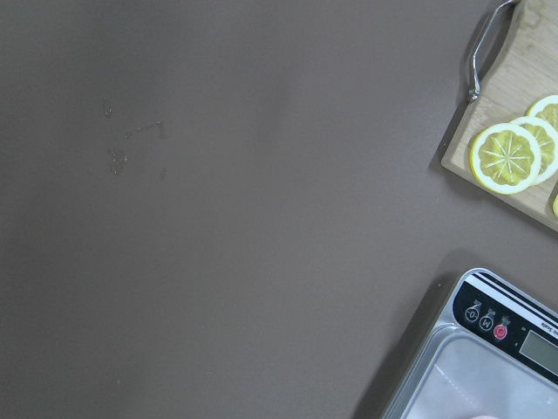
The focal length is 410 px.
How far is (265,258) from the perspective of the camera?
13.13 inches

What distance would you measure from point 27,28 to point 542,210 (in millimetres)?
447

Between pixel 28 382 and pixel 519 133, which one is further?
pixel 519 133

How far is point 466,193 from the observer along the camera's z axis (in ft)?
1.166

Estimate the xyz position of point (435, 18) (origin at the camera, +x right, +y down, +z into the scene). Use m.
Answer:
(0.137, -0.169, 0.355)

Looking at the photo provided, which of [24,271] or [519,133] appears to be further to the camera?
[519,133]

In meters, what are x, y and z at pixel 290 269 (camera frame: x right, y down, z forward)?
(0.009, 0.047, 0.336)

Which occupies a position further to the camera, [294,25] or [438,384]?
[294,25]

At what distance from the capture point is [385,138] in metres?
0.348

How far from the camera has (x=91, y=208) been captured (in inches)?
12.52

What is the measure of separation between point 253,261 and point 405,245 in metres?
0.131

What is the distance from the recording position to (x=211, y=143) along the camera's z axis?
12.99 inches

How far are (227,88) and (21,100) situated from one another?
15.9 centimetres

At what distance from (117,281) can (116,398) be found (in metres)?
0.091

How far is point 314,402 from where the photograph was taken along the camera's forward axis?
336 millimetres

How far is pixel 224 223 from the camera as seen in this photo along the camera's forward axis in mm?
330

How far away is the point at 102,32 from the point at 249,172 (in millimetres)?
160

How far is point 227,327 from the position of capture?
12.94 inches

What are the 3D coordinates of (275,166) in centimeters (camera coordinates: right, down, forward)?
(-0.3, -3.8, 33.6)

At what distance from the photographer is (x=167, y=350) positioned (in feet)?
1.059

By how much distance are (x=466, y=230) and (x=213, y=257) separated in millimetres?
220
